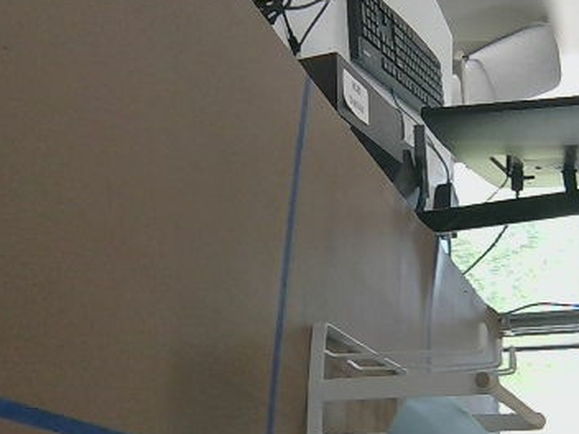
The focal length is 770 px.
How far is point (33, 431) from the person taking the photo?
42.9 cm

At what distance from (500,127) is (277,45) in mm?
414

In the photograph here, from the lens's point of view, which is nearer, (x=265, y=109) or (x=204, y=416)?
(x=204, y=416)

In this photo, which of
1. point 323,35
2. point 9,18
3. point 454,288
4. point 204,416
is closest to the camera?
point 9,18

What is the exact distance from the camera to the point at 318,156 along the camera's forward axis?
787 mm

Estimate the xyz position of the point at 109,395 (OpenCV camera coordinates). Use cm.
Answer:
(-11.0, 11.0, 48.3)

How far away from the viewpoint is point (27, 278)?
1.442 ft

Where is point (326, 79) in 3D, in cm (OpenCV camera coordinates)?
(4.6, -16.9, 95.7)

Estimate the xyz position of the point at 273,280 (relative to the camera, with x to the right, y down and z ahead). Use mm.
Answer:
(-13, 56, 678)

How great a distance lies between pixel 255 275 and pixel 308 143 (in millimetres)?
178

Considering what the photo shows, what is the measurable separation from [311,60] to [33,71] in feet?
1.806

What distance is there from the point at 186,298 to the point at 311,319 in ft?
0.644

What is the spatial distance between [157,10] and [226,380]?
27.9 cm

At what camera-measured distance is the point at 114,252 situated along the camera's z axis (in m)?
0.503

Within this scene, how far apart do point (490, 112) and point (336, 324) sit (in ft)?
1.250

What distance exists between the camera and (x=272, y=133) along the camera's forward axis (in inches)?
27.85

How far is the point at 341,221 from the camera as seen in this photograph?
822 millimetres

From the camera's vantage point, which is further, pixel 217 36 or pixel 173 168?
pixel 217 36

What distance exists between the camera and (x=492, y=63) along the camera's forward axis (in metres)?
2.478

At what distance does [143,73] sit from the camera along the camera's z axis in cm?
55.3

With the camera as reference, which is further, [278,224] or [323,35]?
[323,35]

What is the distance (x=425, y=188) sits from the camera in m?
1.291

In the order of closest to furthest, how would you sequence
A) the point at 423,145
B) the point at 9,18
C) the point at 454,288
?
1. the point at 9,18
2. the point at 454,288
3. the point at 423,145
